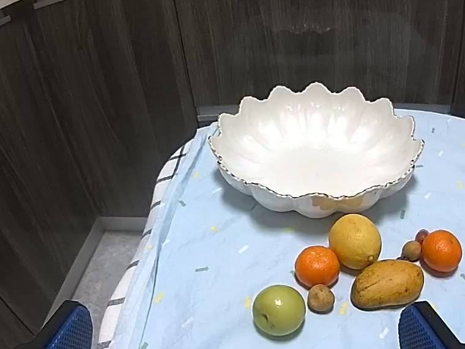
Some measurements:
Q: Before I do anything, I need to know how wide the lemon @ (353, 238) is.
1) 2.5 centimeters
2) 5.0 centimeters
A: 2
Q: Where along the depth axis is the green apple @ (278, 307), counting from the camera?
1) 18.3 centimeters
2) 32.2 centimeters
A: 2
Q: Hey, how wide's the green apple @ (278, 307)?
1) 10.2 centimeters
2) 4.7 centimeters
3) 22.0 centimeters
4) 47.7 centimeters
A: 2
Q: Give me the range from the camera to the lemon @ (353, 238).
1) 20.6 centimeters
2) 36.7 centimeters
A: 2
